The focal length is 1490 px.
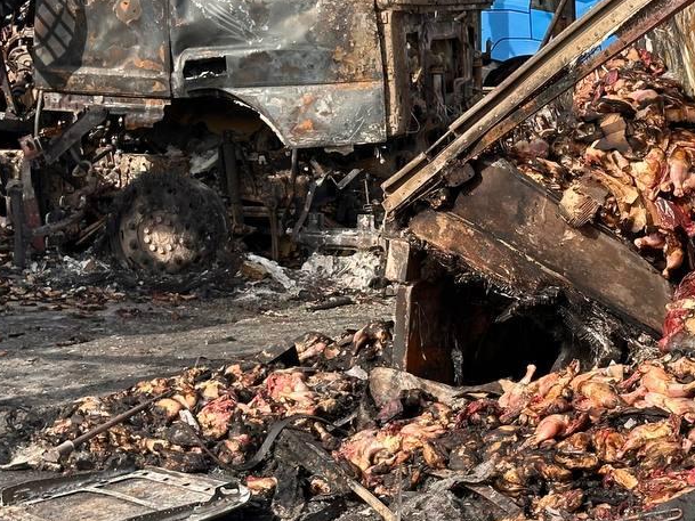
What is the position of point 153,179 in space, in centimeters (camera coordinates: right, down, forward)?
(-125, -53, 981)

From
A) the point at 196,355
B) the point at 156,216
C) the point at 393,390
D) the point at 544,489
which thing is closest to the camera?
the point at 544,489

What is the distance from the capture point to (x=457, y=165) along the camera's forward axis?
20.0ft

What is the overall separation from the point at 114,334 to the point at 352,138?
1.79m

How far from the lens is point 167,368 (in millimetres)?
7890

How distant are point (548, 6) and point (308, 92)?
15.9 feet

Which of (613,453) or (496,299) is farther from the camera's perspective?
(496,299)

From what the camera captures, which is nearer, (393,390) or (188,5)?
(393,390)

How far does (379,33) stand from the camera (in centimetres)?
878

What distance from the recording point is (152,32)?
934cm

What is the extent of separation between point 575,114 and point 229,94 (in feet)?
9.90

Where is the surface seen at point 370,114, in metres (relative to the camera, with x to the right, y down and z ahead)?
(0.14, -0.87, 8.84)

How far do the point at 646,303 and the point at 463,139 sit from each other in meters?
1.01

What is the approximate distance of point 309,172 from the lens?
9.70m

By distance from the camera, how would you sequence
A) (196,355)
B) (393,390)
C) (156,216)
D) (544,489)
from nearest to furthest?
(544,489)
(393,390)
(196,355)
(156,216)

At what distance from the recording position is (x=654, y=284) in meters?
6.01

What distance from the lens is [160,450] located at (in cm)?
629

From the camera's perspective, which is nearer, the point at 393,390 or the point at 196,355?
the point at 393,390

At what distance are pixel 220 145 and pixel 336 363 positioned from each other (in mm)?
3090

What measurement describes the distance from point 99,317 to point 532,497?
4549 mm

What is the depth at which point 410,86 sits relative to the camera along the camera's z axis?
892 centimetres

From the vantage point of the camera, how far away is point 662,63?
706cm

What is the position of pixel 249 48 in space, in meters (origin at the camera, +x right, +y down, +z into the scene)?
(-0.59, -1.28, 9.06)
